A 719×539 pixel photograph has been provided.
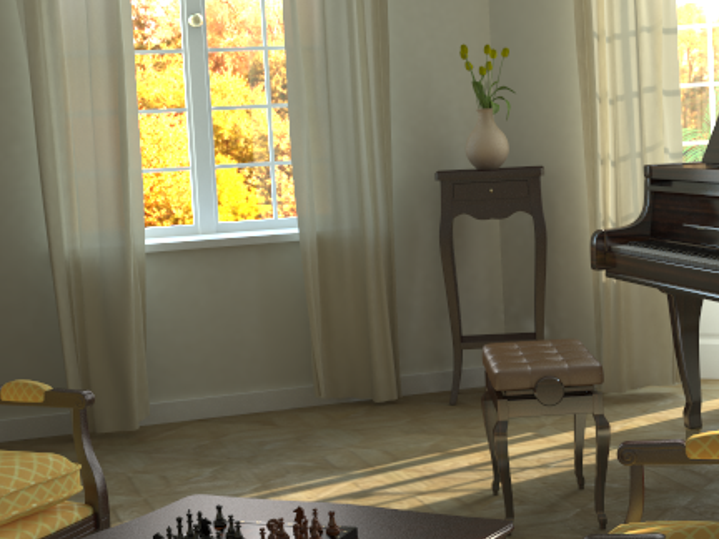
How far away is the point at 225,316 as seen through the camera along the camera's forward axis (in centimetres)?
720

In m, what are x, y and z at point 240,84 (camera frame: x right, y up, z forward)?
(-0.59, 0.93, 7.43)

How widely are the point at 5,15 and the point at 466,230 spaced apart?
243 cm

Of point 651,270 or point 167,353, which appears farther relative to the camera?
point 167,353

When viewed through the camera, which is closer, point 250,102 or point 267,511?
point 267,511

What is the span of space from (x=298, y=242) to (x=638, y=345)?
1723 mm

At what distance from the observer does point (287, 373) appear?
23.9ft

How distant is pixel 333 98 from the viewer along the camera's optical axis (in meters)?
7.06

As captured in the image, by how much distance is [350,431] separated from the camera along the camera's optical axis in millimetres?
6676

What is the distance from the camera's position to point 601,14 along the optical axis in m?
6.91

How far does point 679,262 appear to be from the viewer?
5.19 meters

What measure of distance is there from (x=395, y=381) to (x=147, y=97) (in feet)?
6.06

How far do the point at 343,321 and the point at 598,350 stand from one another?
1.24 metres

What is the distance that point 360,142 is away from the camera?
23.2 ft

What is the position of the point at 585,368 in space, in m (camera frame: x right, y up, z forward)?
(0.74, -0.33, 4.81)

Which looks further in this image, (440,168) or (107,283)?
(440,168)

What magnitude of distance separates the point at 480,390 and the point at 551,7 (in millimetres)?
1949

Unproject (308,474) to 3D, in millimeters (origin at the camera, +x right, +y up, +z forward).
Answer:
(-196, -813, 5925)

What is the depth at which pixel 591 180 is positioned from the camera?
7.05 metres

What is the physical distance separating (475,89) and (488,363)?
2.31m

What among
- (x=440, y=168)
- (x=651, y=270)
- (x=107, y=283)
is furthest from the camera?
(x=440, y=168)

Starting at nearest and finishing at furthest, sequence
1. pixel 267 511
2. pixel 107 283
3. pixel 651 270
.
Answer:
pixel 267 511 < pixel 651 270 < pixel 107 283

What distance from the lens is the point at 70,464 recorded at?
4.00 metres
